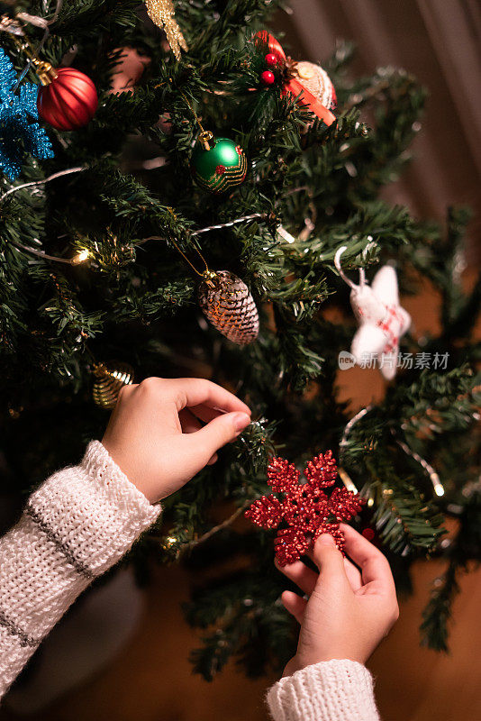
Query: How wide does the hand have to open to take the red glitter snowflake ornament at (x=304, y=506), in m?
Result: about 0.087 m
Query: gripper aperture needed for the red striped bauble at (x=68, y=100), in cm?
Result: about 4.6 cm
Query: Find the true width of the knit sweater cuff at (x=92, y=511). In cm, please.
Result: about 8.3 cm
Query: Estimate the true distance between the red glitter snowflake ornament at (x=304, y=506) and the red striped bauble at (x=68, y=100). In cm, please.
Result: about 40.0 cm
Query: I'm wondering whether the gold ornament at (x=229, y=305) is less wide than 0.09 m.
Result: yes
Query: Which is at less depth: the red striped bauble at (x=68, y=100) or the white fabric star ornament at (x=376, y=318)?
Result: the red striped bauble
